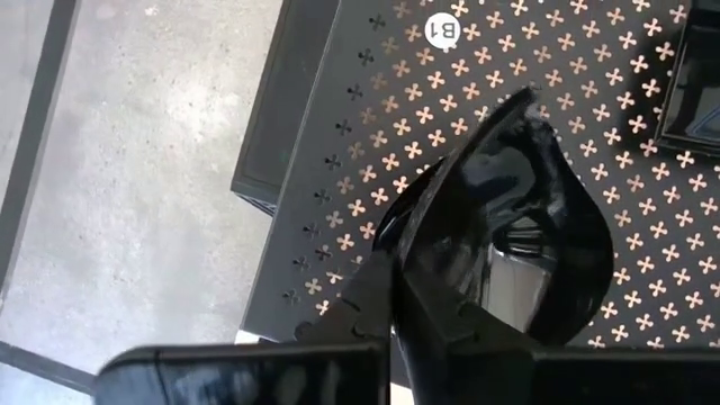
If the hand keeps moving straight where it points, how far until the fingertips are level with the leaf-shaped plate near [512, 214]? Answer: Looks like 3.1 cm.
